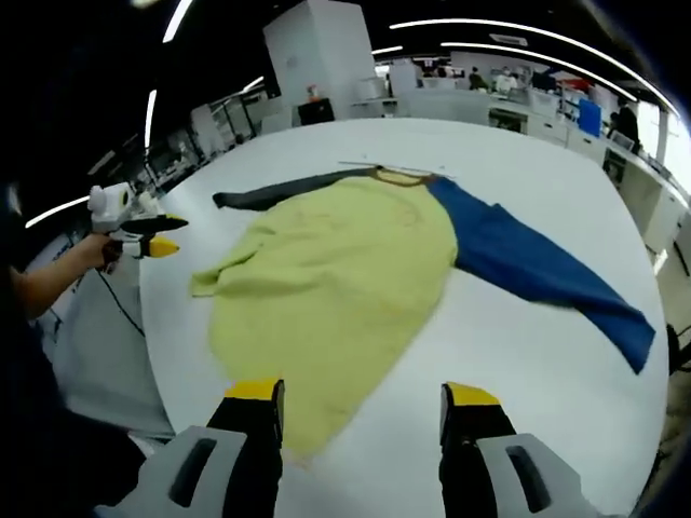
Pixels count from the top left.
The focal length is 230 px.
point (436,311) observed depth: 19.6 cm
point (238,219) z-depth: 42.1 cm
point (222,174) or point (475,321) in front: Point (475,321)
estimated depth of point (236,121): 406.0 cm
which farther point (170,229) vs point (224,146): Point (224,146)
d(point (436,311), point (236,121)): 620.7 cm
